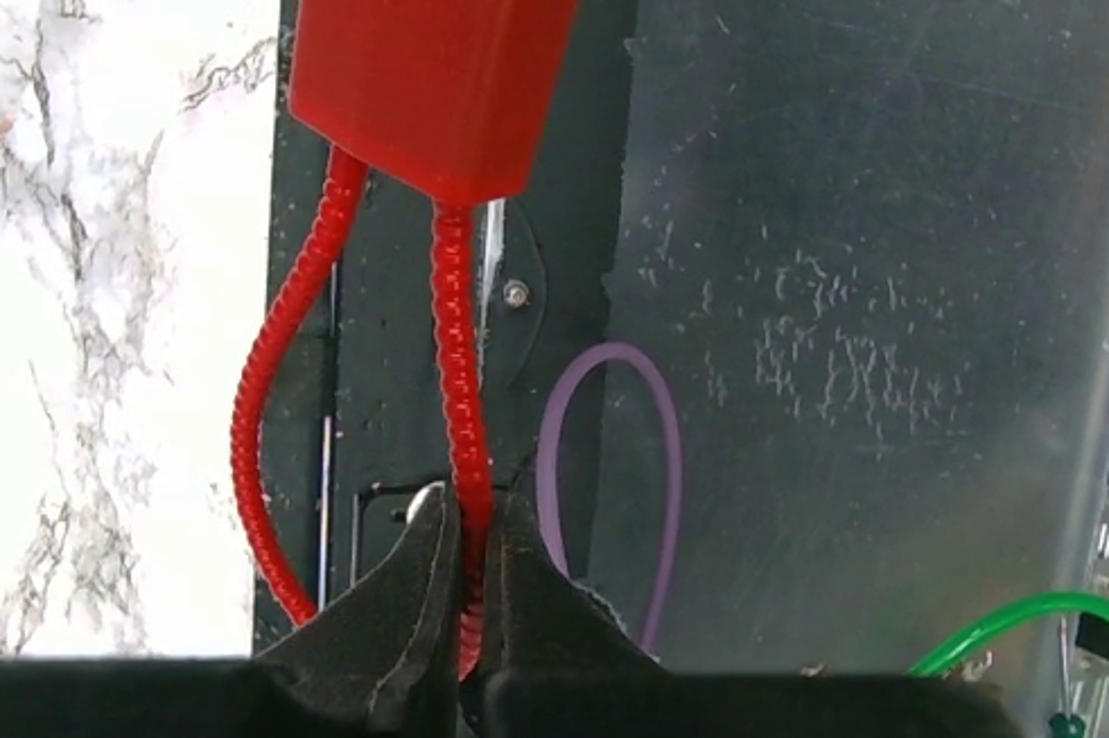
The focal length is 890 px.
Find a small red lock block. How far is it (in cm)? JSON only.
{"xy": [434, 21], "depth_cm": 9.7}
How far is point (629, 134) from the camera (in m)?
0.390
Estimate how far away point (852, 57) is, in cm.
42.8
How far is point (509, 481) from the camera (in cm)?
40.0
